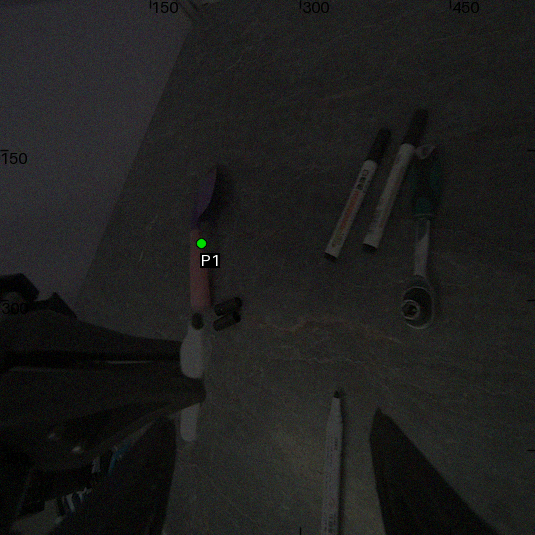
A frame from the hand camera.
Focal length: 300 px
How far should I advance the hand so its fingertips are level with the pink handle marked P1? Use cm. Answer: About 31.4 cm.
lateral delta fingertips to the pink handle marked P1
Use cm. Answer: Left 9.6 cm.
